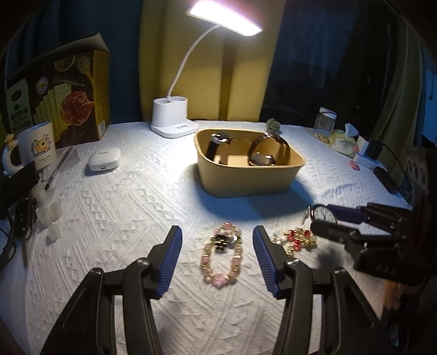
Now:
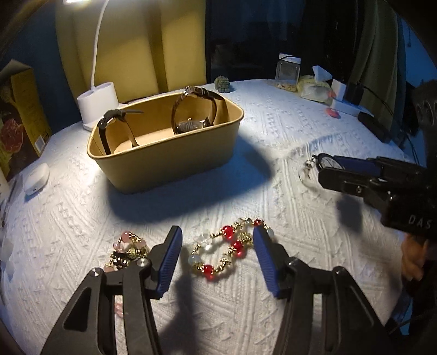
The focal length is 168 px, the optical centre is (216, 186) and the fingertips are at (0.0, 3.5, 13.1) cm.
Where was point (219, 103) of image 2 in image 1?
[285, 148]
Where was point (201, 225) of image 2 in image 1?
[274, 227]
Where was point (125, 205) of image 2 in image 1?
[214, 205]
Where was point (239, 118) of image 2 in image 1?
[301, 165]
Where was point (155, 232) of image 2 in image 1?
[244, 227]
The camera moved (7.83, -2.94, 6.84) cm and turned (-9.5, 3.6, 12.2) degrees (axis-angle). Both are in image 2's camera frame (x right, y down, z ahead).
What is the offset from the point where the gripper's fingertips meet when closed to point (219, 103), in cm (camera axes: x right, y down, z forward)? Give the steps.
Match in image 1: (285, 148)
Lens distortion: too large to triangulate
Estimated depth ≈ 19.8 cm
Right of the camera ≈ 0.4 cm
Down from the camera ≈ -10.6 cm
Offset = (right, down, depth) − fingertips = (0.4, -10.6, 19.8) − (0.0, 3.5, 13.1) = (0.4, -14.1, 6.7) cm
Is that point where the fingertips would close? no
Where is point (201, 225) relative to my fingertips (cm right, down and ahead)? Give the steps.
Match in image 1: (274, 227)
Lens distortion: too large to triangulate
Estimated depth ≈ 13.9 cm
Right of the camera = (x − centre x) × depth ÷ focal length = (201 − 216) × 13.9 ÷ 168 = -1.2 cm
Down from the camera = (y − centre y) × depth ÷ focal length = (225 − 186) × 13.9 ÷ 168 = 3.2 cm
Offset = (right, down, depth) − fingertips = (-1.2, 3.2, 13.9) − (0.0, 3.5, 13.1) = (-1.2, -0.3, 0.8) cm
Is that point where the fingertips would close? maybe
